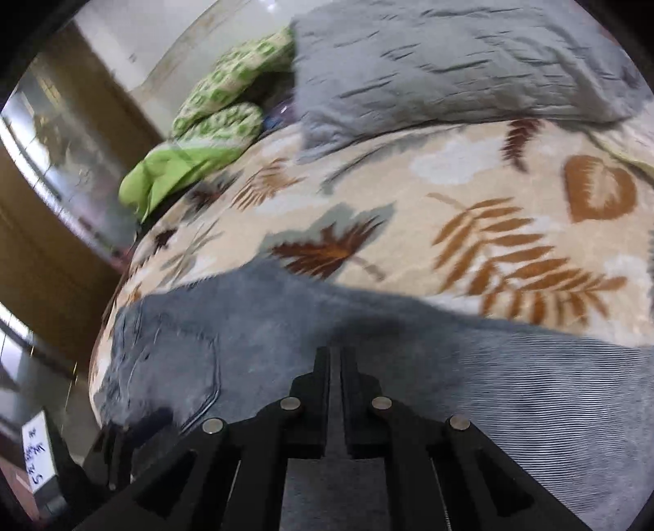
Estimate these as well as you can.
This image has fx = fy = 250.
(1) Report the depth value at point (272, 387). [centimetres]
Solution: 15.8cm.
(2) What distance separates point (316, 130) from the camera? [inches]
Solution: 13.5in.
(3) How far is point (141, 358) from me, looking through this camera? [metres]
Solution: 0.205m.
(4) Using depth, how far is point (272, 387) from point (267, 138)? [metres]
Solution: 0.525m.
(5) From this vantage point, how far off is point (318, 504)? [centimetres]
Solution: 10.0cm.
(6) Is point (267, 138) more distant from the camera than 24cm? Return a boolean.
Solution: True
